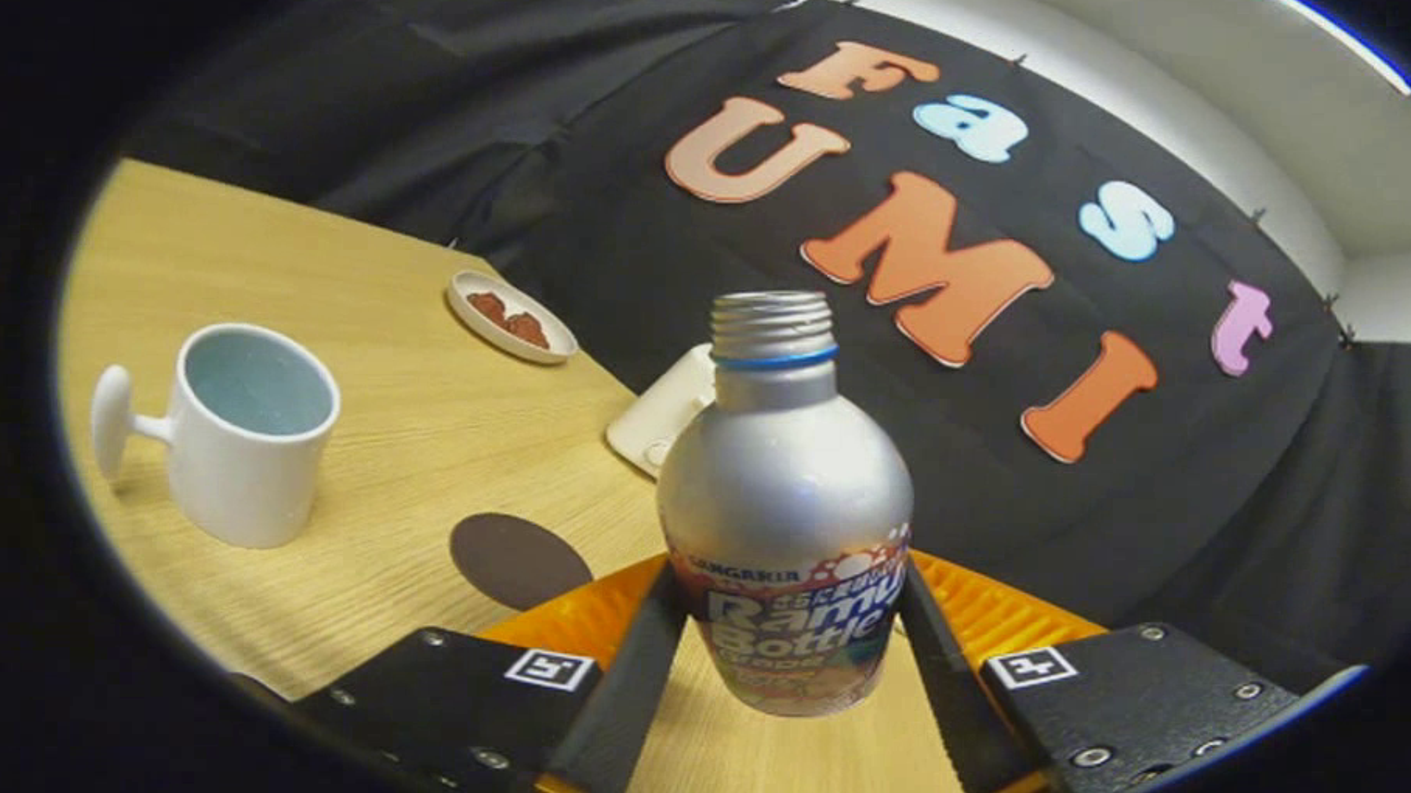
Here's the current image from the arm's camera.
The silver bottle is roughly 6.2 cm across.
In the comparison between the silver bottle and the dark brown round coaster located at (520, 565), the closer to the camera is the silver bottle.
